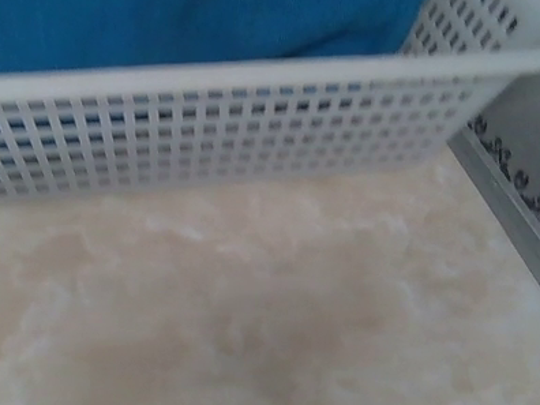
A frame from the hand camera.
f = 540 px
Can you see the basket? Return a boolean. True
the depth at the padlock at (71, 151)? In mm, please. Not found
